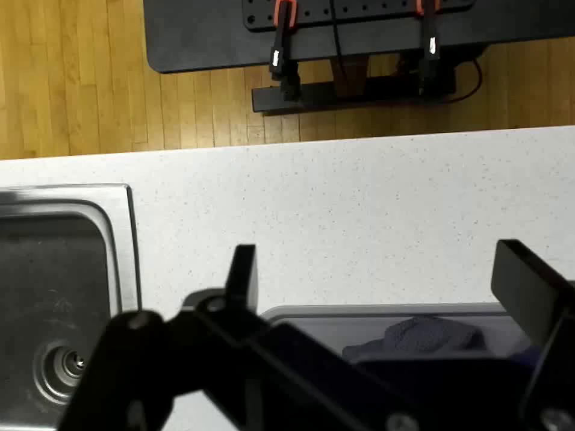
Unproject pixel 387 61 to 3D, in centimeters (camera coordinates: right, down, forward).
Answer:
(31.6, -48.7, 138.0)

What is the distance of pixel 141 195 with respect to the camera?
23.92 inches

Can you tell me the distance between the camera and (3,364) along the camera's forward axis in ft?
2.645

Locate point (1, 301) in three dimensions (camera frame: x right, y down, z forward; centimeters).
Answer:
(-51.2, 15.4, 79.6)

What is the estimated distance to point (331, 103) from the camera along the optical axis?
1332 millimetres

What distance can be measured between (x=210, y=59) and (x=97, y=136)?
3.565ft

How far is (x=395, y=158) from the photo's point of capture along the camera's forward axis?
21.70 inches

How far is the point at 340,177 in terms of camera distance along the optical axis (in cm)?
56.3

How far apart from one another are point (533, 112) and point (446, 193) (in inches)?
39.39

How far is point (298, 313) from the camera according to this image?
0.570 metres

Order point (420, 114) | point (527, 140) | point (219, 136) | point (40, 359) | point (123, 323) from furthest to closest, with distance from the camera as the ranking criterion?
point (219, 136) > point (420, 114) > point (40, 359) > point (527, 140) > point (123, 323)

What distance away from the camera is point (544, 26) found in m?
0.520

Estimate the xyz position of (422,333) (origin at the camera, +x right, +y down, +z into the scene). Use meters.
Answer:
(0.163, 0.142, 0.527)

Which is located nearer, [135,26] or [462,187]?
[462,187]

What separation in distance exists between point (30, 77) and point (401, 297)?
1.579 metres

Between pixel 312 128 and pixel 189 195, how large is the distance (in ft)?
2.959

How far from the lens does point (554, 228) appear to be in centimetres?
52.9

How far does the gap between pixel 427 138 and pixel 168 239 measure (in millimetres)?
367

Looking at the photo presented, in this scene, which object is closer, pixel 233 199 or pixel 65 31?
pixel 233 199

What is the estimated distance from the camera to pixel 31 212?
0.639 m

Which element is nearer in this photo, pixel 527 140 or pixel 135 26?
pixel 527 140

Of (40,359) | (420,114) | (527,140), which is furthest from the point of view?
(420,114)

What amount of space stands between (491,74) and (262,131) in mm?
738
